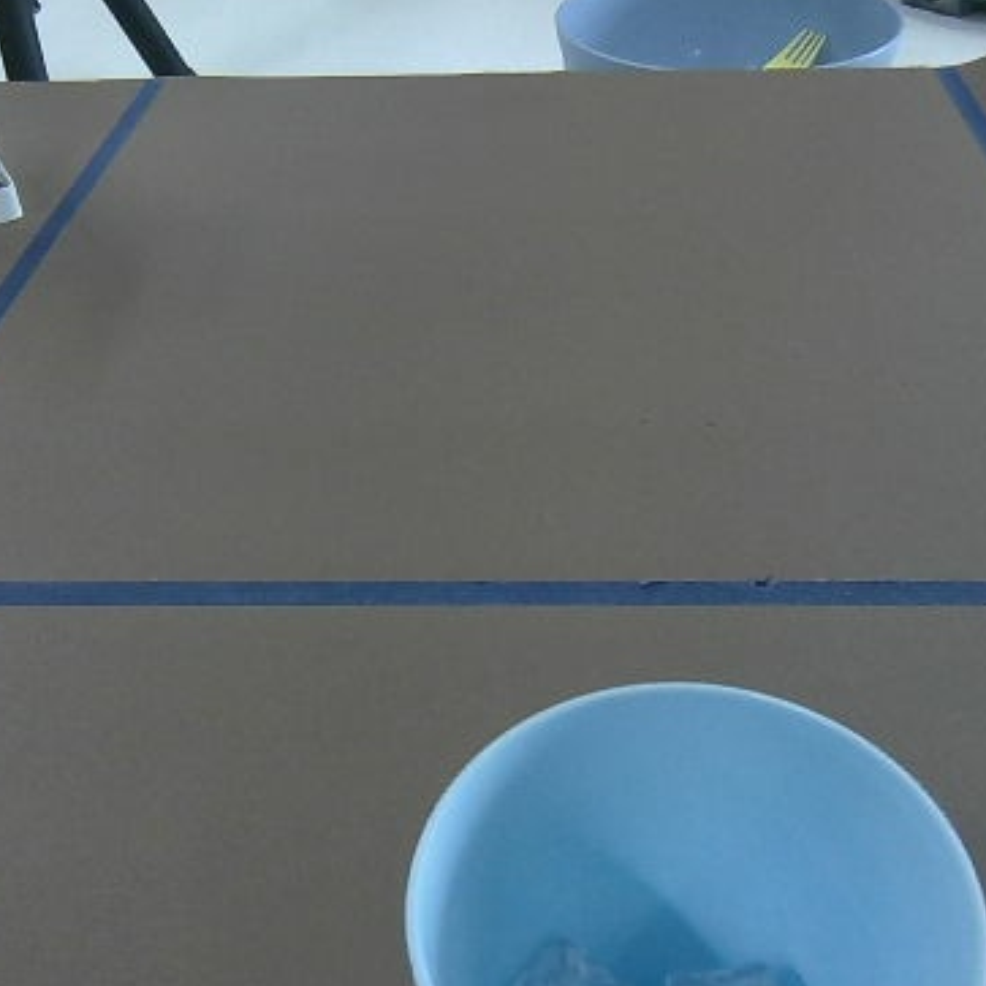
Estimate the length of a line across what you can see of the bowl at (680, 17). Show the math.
Real size: about 19.5 cm
Opposite edges: (558, 17), (900, 17)
Apparent size = 900 - 558 = 342 px
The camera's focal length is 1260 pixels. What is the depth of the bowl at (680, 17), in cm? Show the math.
Depth = focal length * real size / apparent size = 1260 * 19.5 / 342 = 71.8 cm
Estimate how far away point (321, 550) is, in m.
0.36
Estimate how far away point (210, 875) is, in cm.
27.7
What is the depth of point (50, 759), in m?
0.30
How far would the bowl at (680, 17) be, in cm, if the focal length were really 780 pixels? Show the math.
Depth = focal length * real size / apparent size = 780 * 19.5 / 342 = 44.5 cm
